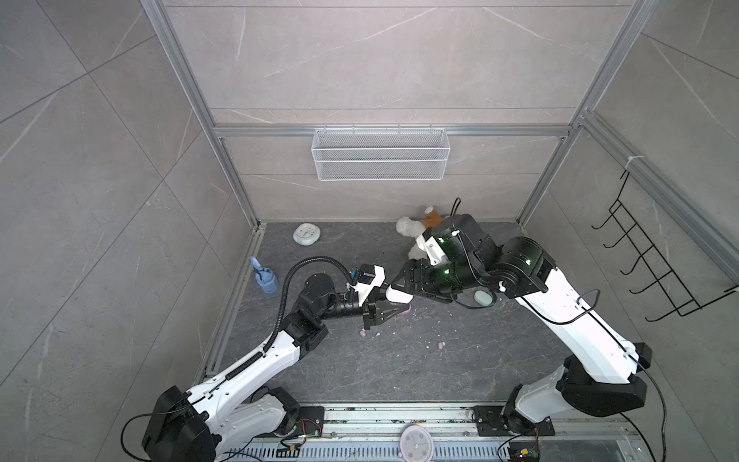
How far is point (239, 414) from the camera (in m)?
0.54
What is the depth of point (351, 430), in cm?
74.1
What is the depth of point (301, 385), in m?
0.81
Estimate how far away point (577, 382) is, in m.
0.45
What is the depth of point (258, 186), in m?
1.12
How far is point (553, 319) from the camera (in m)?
0.41
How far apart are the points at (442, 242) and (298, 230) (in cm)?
83.0
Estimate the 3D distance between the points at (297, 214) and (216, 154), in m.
0.38
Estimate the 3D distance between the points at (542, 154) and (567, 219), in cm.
25.1
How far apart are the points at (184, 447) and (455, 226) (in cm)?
49.3
